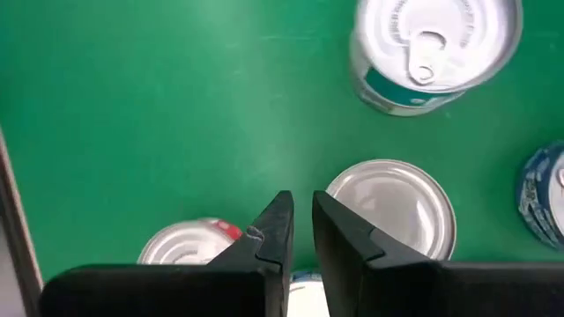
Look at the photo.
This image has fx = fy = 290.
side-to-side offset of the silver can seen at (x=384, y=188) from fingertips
6.8 centimetres right, approximately.
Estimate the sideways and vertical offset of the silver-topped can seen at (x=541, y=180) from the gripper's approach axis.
Move 15.4 centimetres right and 2.2 centimetres down.
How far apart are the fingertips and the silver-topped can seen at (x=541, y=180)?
It measures 16.9 centimetres.
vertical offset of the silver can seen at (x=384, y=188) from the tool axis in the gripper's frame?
Move the gripper 4.3 centimetres down.
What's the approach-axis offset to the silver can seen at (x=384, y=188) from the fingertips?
Roughly 9.8 centimetres ahead of the tips.
